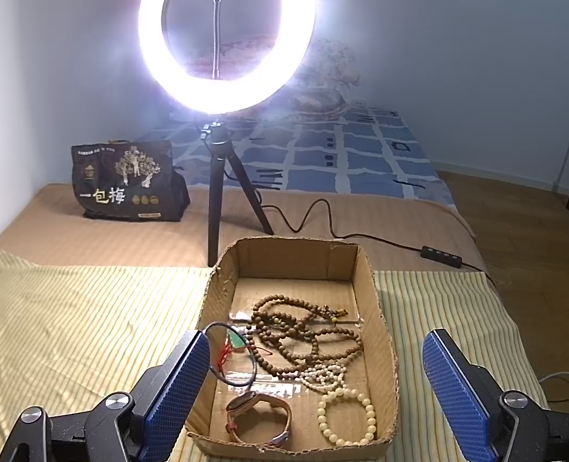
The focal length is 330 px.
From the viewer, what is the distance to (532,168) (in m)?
1.527

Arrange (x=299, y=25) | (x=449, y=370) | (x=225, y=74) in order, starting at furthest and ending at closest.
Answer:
(x=225, y=74) > (x=299, y=25) > (x=449, y=370)

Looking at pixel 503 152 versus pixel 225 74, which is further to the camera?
pixel 503 152

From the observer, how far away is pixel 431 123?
155.2 centimetres

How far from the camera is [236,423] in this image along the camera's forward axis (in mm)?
265

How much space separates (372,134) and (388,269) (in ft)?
2.561

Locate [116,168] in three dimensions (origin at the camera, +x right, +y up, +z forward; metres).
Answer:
(-0.308, 0.115, 0.543)

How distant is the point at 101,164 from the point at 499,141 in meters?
1.841

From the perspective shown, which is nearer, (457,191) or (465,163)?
(457,191)

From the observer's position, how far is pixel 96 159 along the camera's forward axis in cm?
54.0

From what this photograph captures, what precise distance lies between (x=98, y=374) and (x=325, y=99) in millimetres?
1092

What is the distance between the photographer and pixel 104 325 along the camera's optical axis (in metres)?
0.368

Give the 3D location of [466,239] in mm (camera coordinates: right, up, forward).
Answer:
(329, -14, 539)

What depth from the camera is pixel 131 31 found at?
915mm

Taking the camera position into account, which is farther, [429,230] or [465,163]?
[465,163]

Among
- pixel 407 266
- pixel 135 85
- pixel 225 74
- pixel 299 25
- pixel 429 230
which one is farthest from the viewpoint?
pixel 135 85

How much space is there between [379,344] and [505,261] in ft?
3.263

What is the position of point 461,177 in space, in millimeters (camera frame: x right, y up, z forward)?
(967, 309, 1625)

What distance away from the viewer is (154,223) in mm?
574

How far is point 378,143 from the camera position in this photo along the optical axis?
40.43 inches

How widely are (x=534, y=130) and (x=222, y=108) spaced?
72.03 inches

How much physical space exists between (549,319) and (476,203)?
0.755 metres

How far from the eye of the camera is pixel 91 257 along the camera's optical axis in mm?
487
